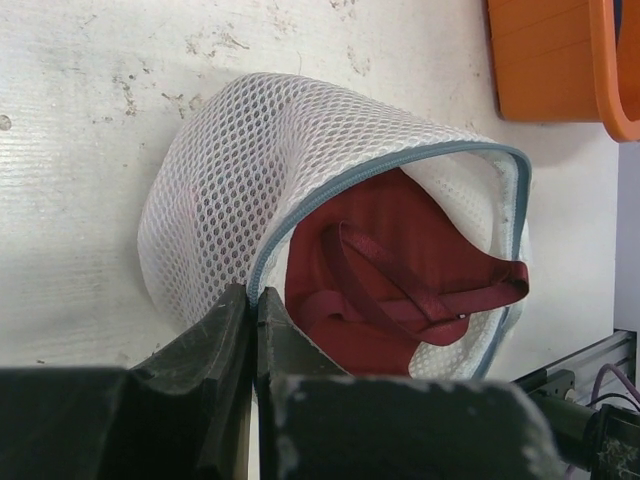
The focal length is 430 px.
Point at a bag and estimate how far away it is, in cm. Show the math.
Location: (347, 204)
Endpoints: (158, 175), (527, 282)
Size in pixels = sqrt((527 - 158)^2 + (282 - 175)^2) = 384 px
Physical size: about 19.0 cm
Depth = focal length * physical size / size in pixels = 430 * 19.0 / 384 = 21.3 cm
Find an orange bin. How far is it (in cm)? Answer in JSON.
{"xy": [576, 75], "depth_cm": 34.0}
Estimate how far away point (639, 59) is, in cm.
48.4
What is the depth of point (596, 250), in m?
0.576
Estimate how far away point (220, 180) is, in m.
0.171
